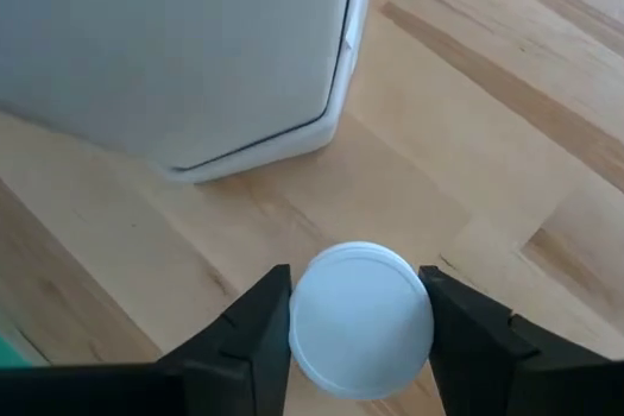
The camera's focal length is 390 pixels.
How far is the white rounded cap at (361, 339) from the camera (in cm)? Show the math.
Actual size ≈ 3.7 cm
Opposite edges: (361, 243), (361, 398)
Size in the image = 398 - 243 = 155 px
Depth = focal length * actual size / size in the image = 390 * 3.7 / 155 = 9.3 cm
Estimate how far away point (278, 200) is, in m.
0.172
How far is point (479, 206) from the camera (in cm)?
15.9
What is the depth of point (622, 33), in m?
0.157
